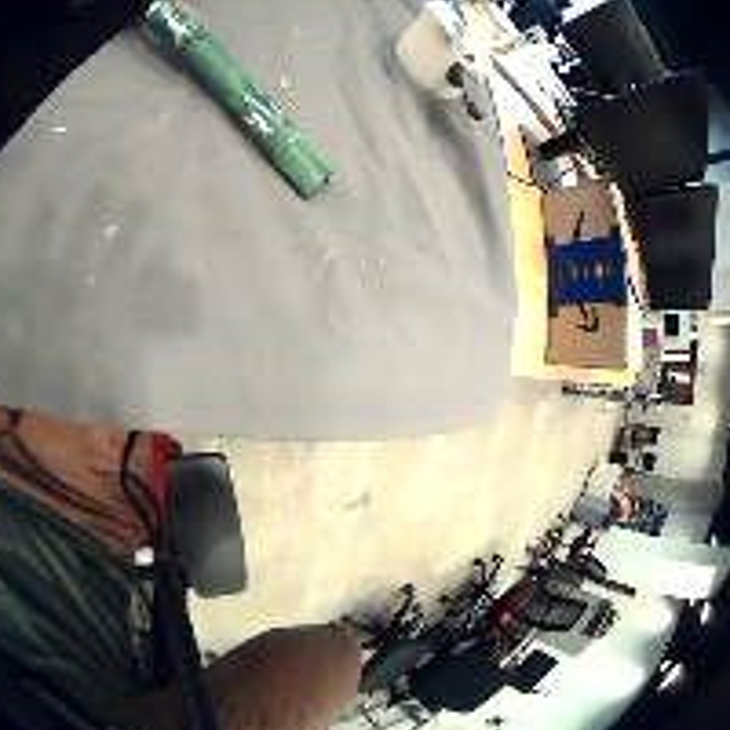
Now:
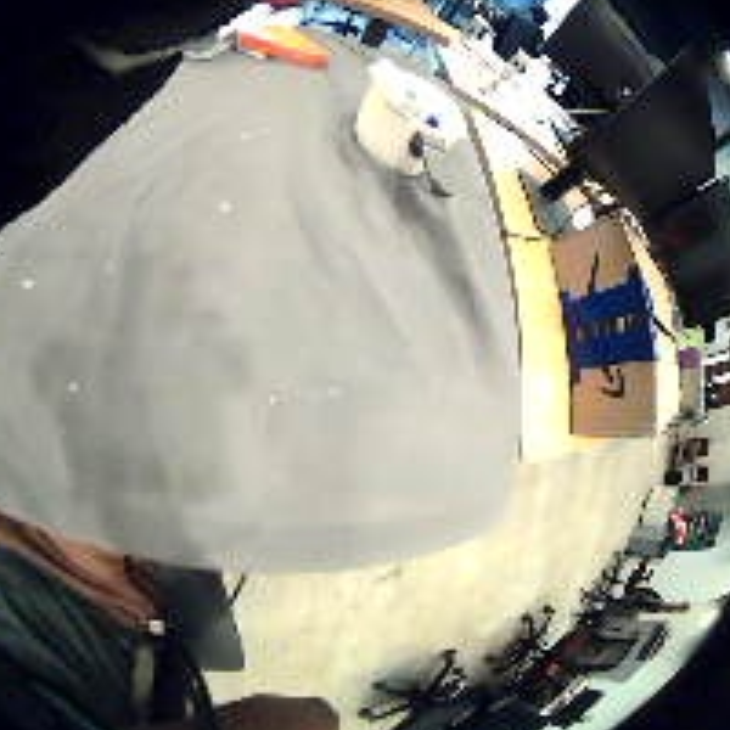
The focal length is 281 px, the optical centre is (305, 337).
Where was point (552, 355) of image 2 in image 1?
[533, 287]
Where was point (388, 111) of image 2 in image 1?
[438, 36]
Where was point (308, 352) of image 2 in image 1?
[357, 221]
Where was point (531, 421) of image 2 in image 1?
[518, 338]
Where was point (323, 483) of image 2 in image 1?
[367, 345]
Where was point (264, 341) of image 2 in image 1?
[320, 204]
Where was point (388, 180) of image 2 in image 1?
[422, 99]
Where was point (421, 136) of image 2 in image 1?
[461, 66]
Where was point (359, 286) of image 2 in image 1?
[398, 176]
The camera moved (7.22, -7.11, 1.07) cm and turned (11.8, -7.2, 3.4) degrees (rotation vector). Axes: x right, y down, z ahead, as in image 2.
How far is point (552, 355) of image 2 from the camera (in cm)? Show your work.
Same point in image 1: (533, 287)
Lens distortion: too large to triangulate
Depth ≈ 40.6 cm
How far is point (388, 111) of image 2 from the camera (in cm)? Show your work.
Same point in image 1: (438, 36)
Lens distortion: too large to triangulate
Depth ≈ 24.8 cm
